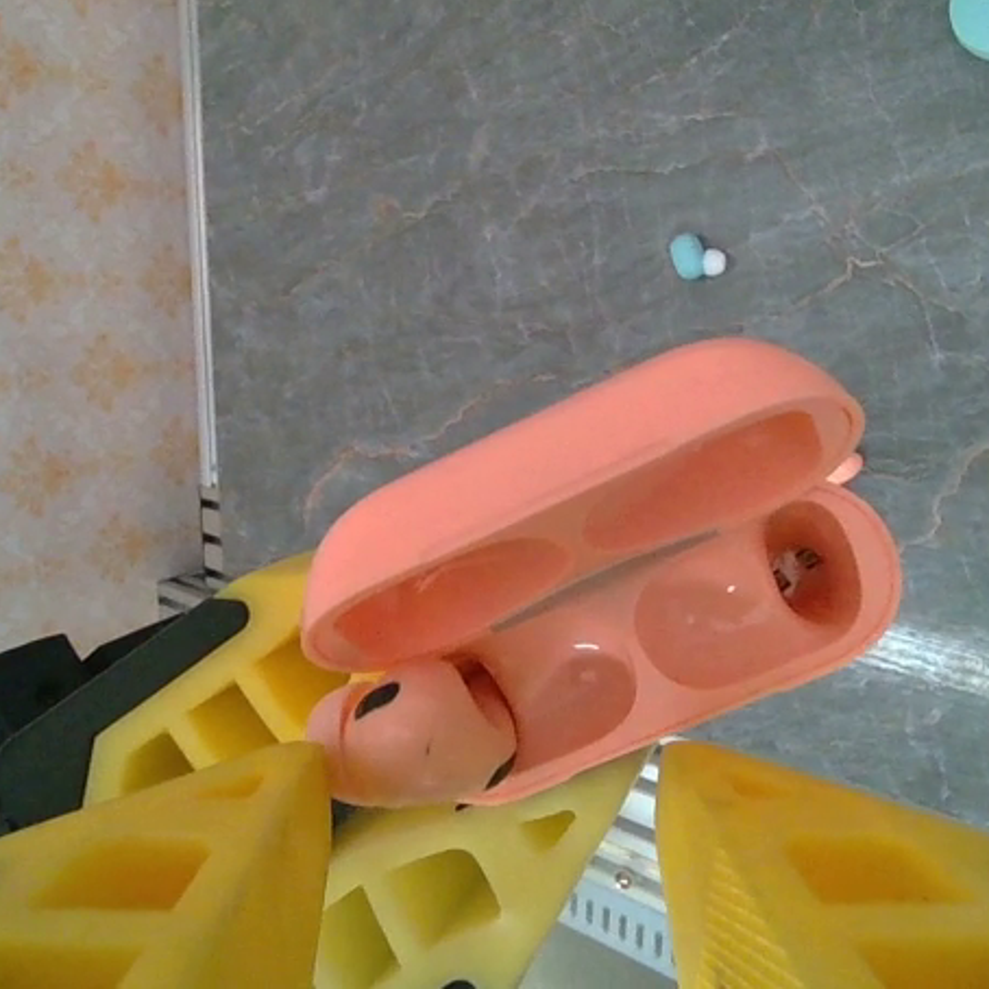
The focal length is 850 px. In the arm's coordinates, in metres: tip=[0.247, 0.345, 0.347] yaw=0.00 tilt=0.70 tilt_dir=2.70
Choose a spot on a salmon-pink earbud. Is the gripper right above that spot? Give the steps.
Salmon-pink earbud: pixel (425, 733)
Spot straight below the gripper: (493, 779)
Offset right in the image ≈ -0.003 m
Offset up in the image ≈ 0.007 m
Image right, in the arm's axes = (cos(yaw), sin(yaw)) = (cos(0.00), sin(0.00)) = (1.000, 0.000)
Image up, in the arm's axes = (-sin(yaw), cos(yaw)) = (0.000, 1.000)
Move = offset right × image right + offset up × image up = -0.003 × (1.000, 0.000) + 0.007 × (0.000, 1.000) = (-0.003, 0.007) m
Target = tip + move = (0.247, 0.345) + (-0.003, 0.007) = (0.244, 0.352) m
Length of the move = √((-0.003)² + 0.007²) = 0.008 m
Lined up (within 0.02 m)? 0.008 < 0.02, so yes
